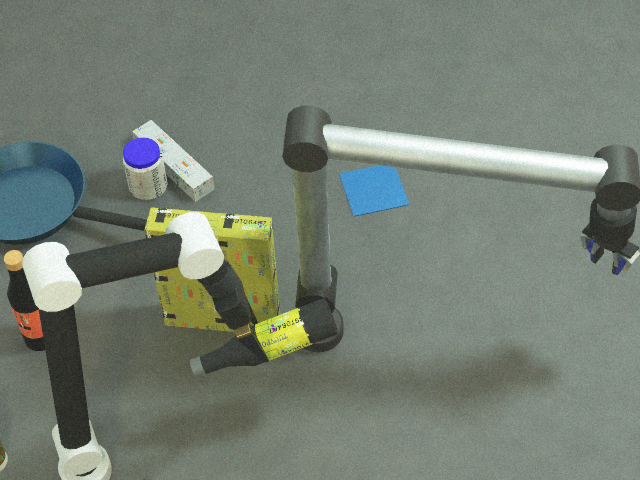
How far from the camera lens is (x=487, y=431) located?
2.141 m

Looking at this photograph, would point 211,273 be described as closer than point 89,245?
Yes

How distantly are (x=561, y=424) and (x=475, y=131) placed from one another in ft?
2.170

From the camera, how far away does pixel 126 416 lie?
2178 mm

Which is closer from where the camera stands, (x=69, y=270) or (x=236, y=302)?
(x=69, y=270)

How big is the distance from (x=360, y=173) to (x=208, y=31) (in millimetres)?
510

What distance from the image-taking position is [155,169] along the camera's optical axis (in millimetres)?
2404

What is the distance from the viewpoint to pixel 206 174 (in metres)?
2.447

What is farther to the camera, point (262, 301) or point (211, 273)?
point (262, 301)

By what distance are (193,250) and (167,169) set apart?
30.17 inches

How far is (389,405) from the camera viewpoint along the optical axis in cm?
217.6

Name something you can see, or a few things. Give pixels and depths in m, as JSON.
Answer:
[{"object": "jar", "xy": [144, 168], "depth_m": 2.394}, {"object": "bottle", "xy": [23, 302], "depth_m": 2.150}]

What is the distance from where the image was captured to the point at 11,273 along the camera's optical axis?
211.0cm

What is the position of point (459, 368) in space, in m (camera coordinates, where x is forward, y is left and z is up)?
(2.217, -0.237, -0.219)

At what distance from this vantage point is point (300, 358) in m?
2.238

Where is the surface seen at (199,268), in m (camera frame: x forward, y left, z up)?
(1.767, 0.163, -0.039)

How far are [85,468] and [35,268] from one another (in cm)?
47.1

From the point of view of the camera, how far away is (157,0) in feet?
9.207
